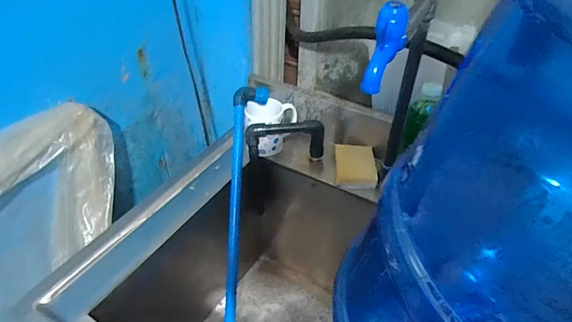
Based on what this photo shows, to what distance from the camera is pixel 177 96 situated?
0.945m

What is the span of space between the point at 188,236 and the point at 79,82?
391 millimetres

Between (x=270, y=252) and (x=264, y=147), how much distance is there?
1.125 ft

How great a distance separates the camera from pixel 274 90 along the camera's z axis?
2.790 ft

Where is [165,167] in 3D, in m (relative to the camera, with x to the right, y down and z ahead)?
(-0.302, 0.016, 0.991)

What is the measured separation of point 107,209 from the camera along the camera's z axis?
0.748 metres

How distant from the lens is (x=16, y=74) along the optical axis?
25.15 inches

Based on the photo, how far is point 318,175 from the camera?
82.3 centimetres

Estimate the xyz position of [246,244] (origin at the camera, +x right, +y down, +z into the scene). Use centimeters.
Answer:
(-10.0, 21.3, 101.3)

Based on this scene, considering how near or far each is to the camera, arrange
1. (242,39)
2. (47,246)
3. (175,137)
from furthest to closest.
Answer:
1. (175,137)
2. (242,39)
3. (47,246)

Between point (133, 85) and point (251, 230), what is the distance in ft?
1.505

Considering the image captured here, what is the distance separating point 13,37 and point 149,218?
0.355 meters

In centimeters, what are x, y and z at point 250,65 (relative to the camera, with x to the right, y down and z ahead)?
(-8.0, -21.5, 89.1)

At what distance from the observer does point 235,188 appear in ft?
2.489

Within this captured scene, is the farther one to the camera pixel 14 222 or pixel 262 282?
pixel 262 282

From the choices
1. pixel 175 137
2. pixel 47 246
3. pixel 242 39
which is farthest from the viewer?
pixel 175 137

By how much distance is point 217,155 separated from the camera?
0.817 m

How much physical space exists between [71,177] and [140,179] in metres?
0.209

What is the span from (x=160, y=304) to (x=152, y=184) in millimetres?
288

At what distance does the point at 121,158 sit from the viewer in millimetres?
858

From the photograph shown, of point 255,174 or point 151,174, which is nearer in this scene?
point 255,174

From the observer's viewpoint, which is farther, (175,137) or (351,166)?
(175,137)

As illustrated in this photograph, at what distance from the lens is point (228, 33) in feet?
2.883
